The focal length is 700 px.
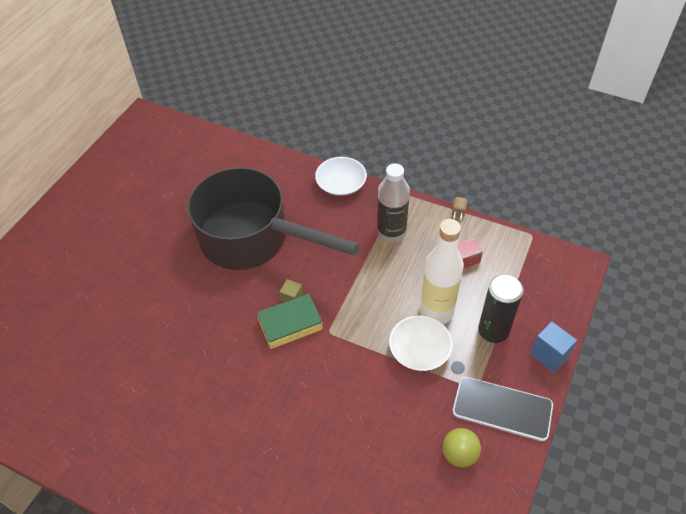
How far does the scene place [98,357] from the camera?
1.18 metres

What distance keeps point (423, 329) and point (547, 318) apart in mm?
218

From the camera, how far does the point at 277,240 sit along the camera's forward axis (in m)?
1.28

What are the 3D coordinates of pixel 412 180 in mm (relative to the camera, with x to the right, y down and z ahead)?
(235, -258, 2354)

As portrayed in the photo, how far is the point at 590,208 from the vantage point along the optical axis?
2.26 m

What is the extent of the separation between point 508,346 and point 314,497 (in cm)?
40.7

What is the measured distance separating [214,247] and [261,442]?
1.164ft

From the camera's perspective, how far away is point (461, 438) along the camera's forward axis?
1026 mm

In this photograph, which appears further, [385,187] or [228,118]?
[228,118]

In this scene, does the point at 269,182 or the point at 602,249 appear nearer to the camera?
the point at 269,182

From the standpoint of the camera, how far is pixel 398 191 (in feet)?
3.98

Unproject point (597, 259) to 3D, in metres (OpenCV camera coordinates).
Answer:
(0.465, 0.004, 1.281)

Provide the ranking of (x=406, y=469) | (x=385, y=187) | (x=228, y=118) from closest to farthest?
(x=406, y=469)
(x=385, y=187)
(x=228, y=118)

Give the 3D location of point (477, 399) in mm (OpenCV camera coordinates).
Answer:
(213, 227, 1112)

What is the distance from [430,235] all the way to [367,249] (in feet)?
0.41

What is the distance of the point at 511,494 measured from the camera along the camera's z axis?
103.1 centimetres

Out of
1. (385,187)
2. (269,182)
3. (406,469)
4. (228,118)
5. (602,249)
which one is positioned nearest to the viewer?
(406,469)

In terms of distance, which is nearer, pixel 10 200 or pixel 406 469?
pixel 406 469

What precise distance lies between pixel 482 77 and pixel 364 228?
1.54 m

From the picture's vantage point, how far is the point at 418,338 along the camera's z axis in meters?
1.18

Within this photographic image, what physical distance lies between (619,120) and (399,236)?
5.113 ft

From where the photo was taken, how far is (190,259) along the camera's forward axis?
1301 millimetres

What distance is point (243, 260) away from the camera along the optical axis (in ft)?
4.14
